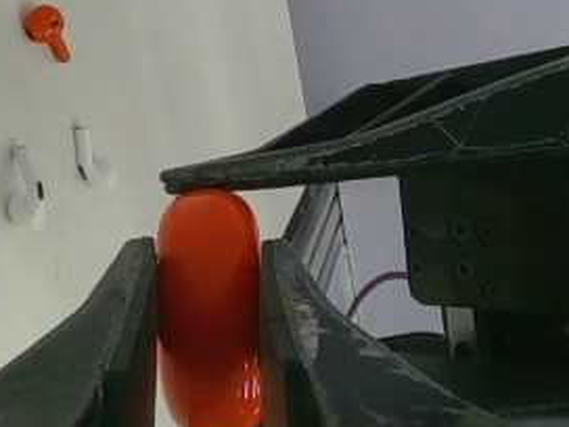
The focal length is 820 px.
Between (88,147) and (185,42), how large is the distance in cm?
15.6

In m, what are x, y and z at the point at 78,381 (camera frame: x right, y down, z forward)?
(-0.021, 0.017, 0.084)

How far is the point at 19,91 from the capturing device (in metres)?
0.32

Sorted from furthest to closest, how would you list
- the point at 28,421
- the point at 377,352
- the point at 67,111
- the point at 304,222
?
the point at 304,222, the point at 67,111, the point at 377,352, the point at 28,421

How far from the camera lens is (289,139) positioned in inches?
7.83

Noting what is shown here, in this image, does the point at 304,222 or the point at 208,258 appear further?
the point at 304,222

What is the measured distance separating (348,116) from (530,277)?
5.8 centimetres

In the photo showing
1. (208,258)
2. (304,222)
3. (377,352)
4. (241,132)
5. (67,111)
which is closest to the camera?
(377,352)

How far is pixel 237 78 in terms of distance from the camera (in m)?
0.59

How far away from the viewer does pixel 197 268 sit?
0.15 meters

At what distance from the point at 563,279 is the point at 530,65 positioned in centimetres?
5.0

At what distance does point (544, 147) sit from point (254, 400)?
75mm

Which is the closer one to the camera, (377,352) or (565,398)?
(377,352)

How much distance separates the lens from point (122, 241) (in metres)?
0.40

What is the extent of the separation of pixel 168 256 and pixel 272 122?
54.2 cm

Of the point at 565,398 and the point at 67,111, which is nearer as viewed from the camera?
the point at 565,398

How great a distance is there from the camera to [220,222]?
153 millimetres

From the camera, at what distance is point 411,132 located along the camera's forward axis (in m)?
0.17

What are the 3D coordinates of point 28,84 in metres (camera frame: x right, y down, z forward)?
(-0.105, -0.053, 0.324)

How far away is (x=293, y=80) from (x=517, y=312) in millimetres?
565

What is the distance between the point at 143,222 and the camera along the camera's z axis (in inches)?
16.73

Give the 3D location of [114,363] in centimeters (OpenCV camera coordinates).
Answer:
(-1.9, 1.6, 9.0)

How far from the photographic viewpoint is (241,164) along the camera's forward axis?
0.17 metres
